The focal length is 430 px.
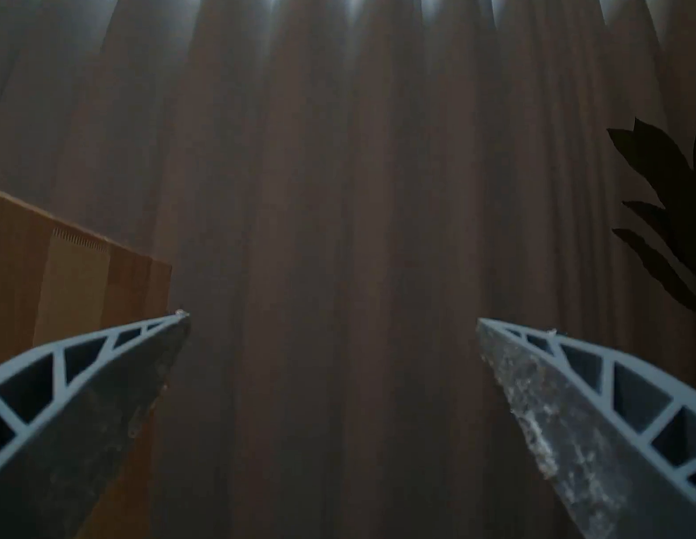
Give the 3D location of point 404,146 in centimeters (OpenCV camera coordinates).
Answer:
(13.8, -28.7, 100.0)

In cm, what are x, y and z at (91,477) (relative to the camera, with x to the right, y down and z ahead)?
(-4.6, 3.9, 7.5)

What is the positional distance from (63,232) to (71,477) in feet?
0.625

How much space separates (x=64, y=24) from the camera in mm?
994

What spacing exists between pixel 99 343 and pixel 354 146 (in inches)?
37.81

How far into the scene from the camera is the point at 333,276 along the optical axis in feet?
3.108

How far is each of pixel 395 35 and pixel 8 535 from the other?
3.849 ft

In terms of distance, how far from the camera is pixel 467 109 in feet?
3.280

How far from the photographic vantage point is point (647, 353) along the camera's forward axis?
3.166ft

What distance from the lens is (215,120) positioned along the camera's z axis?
99.3 cm

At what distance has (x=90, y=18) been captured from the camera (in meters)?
1.011

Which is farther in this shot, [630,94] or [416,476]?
[630,94]

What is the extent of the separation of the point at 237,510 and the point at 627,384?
946 millimetres

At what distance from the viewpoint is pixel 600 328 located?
95.6 cm

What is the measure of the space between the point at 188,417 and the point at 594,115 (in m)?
1.172

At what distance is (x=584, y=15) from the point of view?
1.042 m

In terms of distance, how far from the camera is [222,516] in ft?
2.816

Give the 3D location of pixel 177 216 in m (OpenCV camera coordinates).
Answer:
(-0.383, -0.112, 0.944)

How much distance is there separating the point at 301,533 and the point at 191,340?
1.458 feet
